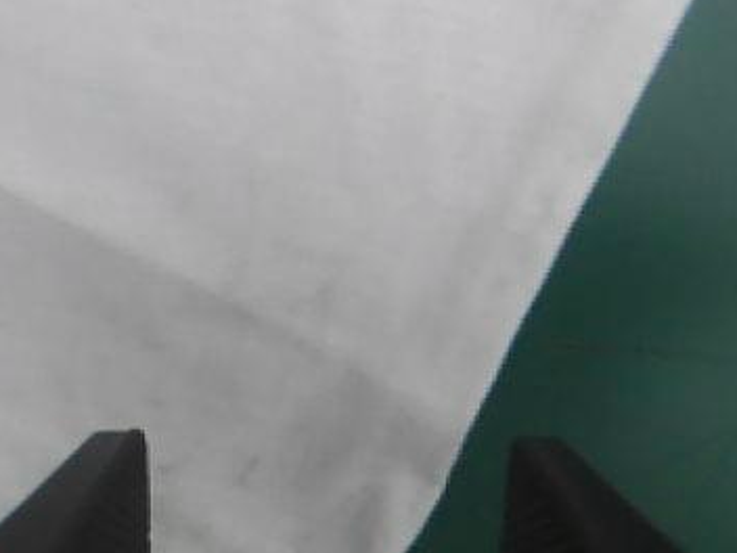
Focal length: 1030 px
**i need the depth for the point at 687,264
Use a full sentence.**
Measured from the camera, the point at 687,264 is 14.1 cm away.

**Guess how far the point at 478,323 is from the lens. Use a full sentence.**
The camera's distance to the point at 478,323 comes out to 14.5 cm.

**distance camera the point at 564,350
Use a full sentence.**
Seen from the camera, the point at 564,350 lies at a depth of 14.6 cm.

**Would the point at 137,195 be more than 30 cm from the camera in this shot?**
No.

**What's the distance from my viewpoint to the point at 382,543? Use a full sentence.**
The depth at the point at 382,543 is 15.5 cm.

